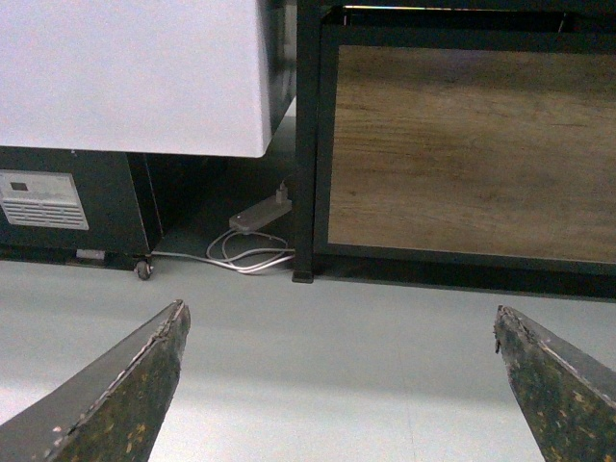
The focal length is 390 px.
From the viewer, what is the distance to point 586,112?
27.00 inches

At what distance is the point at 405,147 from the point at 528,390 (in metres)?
0.719

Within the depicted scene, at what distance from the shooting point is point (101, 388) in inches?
2.63

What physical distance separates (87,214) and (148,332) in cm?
96.0

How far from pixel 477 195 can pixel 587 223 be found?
24.3 cm

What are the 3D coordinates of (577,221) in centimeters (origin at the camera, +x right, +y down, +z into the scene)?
(56.6, -2.6, 79.7)

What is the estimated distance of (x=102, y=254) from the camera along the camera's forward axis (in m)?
0.971

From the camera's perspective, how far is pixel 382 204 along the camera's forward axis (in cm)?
83.0

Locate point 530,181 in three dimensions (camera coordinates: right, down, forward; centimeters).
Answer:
(44.6, -10.6, 76.0)

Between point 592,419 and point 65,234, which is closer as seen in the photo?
point 592,419

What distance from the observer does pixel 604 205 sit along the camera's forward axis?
775 mm

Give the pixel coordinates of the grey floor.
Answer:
(318, 356)

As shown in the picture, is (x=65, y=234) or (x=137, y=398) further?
(x=65, y=234)

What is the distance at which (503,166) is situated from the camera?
29.49 inches

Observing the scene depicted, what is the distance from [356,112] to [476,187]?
0.956 ft

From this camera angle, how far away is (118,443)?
70 millimetres

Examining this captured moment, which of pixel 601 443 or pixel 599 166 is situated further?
pixel 599 166

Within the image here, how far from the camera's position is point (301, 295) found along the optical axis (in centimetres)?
89.4
